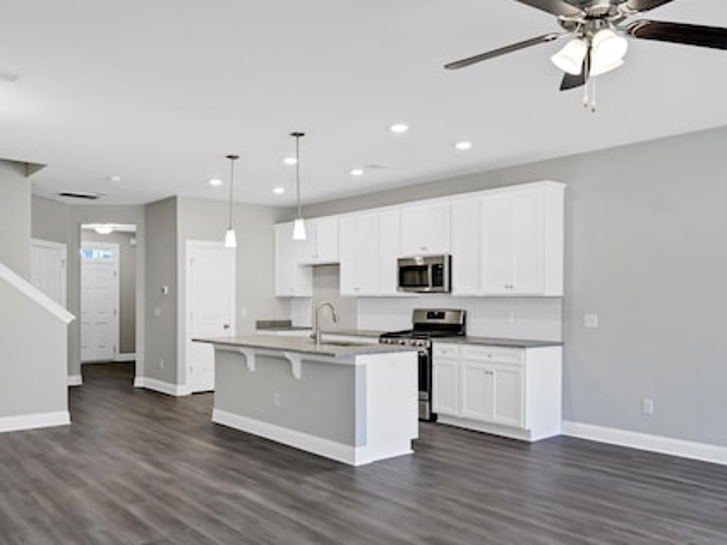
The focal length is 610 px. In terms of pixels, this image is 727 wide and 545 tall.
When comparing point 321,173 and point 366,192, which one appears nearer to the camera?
point 321,173

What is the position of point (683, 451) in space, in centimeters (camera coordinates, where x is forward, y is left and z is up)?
(523, -267, -151)

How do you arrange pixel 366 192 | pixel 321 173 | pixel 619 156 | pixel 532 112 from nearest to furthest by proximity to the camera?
1. pixel 532 112
2. pixel 619 156
3. pixel 321 173
4. pixel 366 192

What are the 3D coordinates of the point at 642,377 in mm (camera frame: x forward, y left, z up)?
(5519, -2451, -940)

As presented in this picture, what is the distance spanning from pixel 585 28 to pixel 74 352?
28.4ft

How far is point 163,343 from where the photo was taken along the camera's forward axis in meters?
8.48

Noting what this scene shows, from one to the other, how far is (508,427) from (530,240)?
182cm

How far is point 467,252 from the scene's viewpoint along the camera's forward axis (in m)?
6.63

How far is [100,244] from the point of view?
493 inches

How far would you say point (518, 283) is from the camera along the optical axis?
6.18 meters

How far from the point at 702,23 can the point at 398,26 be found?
4.98 ft

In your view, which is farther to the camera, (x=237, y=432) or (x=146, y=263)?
(x=146, y=263)

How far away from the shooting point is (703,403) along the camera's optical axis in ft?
16.9

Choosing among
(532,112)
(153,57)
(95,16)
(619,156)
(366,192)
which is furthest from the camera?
(366,192)

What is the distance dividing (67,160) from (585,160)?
5.14 metres

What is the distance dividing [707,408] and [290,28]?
4.41 metres

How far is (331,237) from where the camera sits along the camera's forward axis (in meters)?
8.29

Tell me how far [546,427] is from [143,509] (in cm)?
378

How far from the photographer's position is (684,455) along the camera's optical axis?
5209 millimetres

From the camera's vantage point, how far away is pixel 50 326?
6.11 meters

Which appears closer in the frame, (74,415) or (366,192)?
(74,415)

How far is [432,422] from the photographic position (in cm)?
648

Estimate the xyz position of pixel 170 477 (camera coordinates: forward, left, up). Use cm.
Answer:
(434, 142, -151)
